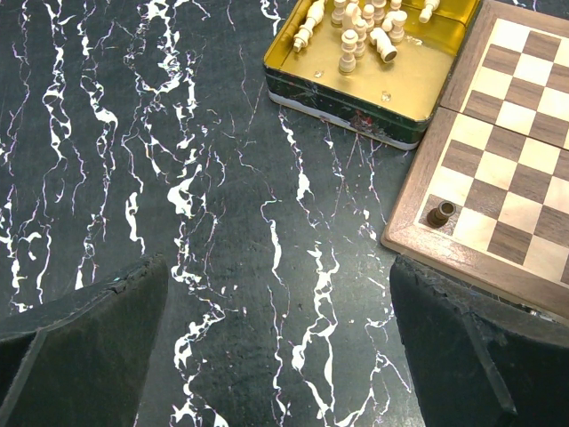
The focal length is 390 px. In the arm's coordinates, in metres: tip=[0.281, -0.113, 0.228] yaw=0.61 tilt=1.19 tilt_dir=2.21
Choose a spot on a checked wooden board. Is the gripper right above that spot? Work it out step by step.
Checked wooden board: pixel (543, 151)
Spot straight below the gripper: (299, 309)
Offset right in the picture ≈ 0.224 m
Offset up in the picture ≈ 0.134 m
Picture right, in the arm's axes = (cos(yaw), sin(yaw)) = (cos(0.61), sin(0.61)) = (0.820, 0.573)
Picture up, in the arm's axes = (-sin(yaw), cos(yaw)) = (-0.573, 0.820)
Move = offset right * picture right + offset up * picture up = 0.224 * (0.820, 0.573) + 0.134 * (-0.573, 0.820) = (0.107, 0.238) m
New position = tip + move = (0.281, -0.113) + (0.107, 0.238) = (0.388, 0.125) m
Distance to move = sqrt(0.107^2 + 0.238^2) = 0.261 m
Lined up (within 0.02 m)? 0.261 >= 0.02, so no
